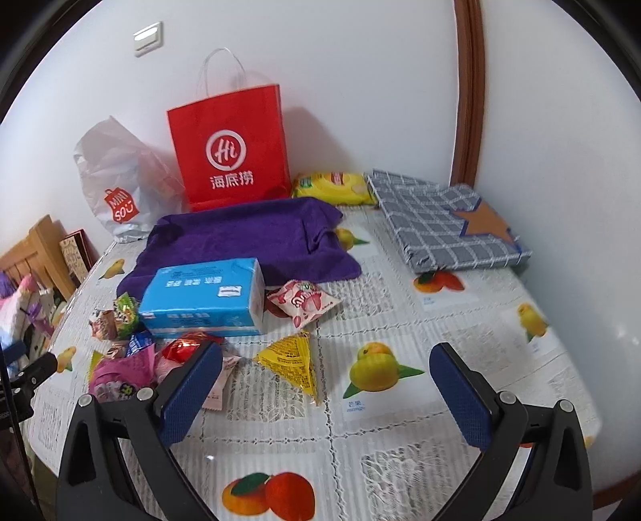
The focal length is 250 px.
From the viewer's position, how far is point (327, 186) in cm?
50.5

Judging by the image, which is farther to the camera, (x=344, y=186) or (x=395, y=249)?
(x=344, y=186)

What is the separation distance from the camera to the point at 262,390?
222 millimetres

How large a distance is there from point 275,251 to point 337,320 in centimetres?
16.7

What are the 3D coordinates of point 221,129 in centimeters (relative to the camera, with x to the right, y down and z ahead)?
(-19.5, -26.8, 37.4)

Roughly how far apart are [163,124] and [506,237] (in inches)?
31.67

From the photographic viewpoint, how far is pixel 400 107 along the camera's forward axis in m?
0.48

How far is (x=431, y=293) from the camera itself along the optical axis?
313mm

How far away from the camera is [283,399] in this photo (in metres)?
0.21

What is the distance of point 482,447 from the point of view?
52 mm

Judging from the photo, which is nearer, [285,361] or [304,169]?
[285,361]

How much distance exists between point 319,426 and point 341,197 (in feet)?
1.42

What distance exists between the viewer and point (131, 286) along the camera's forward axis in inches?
11.90

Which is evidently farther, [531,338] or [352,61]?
[352,61]

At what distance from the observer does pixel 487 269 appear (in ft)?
1.14

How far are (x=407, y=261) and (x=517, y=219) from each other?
31.3cm

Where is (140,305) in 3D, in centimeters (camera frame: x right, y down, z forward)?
(-22.8, 4.0, 23.8)

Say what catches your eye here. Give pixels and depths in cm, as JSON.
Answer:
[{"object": "blue tissue box", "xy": [204, 297], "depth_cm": 24.6}, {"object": "pink strawberry-print packet", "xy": [301, 301], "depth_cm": 28.5}, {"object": "purple towel", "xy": [248, 241], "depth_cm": 42.5}, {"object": "yellow triangular packet", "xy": [295, 361], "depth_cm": 19.9}, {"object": "red paper bag", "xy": [228, 148], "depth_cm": 40.2}, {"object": "yellow chip bag", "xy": [333, 188], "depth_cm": 50.3}]
